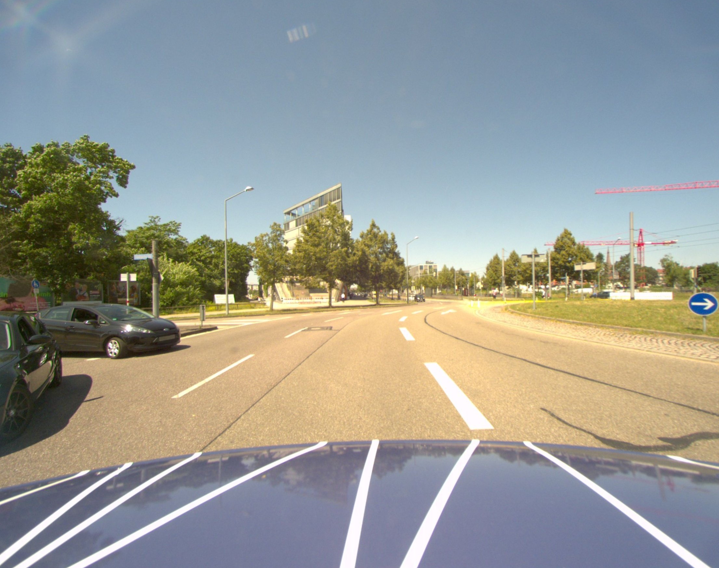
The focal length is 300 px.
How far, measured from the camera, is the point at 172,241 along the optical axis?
5313 cm

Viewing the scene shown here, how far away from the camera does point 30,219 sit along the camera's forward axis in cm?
2415

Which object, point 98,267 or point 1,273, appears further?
point 98,267

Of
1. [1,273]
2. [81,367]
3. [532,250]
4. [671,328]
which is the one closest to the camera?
[81,367]

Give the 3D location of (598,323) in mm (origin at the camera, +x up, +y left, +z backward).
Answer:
(-1458, -8860, -10398)

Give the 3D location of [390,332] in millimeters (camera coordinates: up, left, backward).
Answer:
(-1947, -1300, -11790)

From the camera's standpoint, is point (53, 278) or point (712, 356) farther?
point (53, 278)

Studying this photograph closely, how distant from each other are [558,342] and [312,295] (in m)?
57.0

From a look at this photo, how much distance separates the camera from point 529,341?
8.67 m

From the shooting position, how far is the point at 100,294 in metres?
30.1

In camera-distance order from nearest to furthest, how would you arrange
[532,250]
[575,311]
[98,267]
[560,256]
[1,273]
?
[575,311]
[1,273]
[98,267]
[560,256]
[532,250]

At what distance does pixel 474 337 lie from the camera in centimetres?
987

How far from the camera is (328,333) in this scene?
12279mm

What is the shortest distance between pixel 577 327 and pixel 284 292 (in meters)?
57.9

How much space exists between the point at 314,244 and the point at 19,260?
2335 cm

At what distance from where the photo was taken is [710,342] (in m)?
6.62

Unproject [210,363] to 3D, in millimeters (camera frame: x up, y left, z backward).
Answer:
(-1979, 3655, -7485)

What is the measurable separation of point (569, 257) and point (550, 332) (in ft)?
213

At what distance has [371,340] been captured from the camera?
998cm

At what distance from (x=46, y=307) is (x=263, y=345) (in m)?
27.1

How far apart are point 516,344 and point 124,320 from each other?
1189 centimetres

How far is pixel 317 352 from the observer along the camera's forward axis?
27.3 feet
